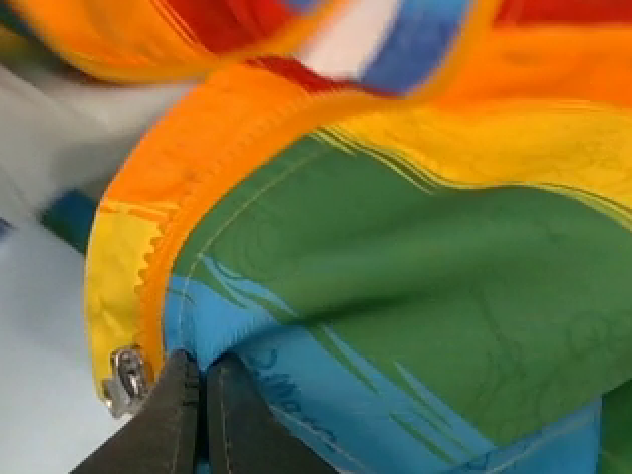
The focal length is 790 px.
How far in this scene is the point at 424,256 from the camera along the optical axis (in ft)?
0.51

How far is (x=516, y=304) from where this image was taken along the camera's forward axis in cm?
15.6

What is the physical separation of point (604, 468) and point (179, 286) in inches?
4.64

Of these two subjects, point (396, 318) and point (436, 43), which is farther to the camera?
point (436, 43)

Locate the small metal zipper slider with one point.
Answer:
[129, 378]

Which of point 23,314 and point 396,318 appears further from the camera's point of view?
point 23,314

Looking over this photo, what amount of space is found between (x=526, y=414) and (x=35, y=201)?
160mm

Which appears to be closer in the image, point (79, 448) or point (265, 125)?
point (265, 125)

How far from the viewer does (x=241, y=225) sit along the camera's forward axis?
158 mm

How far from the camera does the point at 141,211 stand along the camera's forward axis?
16.7 cm

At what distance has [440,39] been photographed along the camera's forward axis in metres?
0.28

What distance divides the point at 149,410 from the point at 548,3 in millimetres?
215

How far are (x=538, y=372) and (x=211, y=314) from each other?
6.3 centimetres

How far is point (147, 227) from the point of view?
164 millimetres

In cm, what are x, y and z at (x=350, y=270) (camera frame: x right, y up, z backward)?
(0.6, -0.6, -15.0)

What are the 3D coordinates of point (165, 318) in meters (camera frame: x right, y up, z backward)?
(-0.030, -0.016, -0.153)

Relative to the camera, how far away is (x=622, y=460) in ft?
0.66

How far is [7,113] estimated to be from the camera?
0.22m
